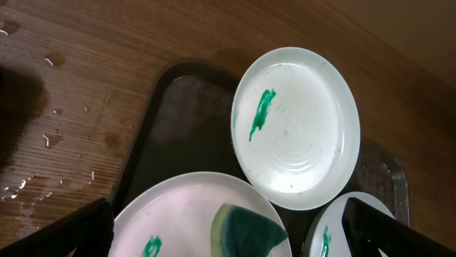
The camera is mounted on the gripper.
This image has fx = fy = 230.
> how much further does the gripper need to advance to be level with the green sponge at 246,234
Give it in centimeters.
7 centimeters
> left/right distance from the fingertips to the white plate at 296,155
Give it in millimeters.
right: 85 millimeters
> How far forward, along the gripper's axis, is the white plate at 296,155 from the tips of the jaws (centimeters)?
17 centimeters
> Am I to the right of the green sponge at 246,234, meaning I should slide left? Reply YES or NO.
NO
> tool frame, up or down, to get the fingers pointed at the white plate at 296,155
down
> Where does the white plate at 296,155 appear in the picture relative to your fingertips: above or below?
above
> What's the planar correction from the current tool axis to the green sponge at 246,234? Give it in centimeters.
right: 2 centimeters / down: 10 centimeters
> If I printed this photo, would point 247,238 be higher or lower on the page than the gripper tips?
lower
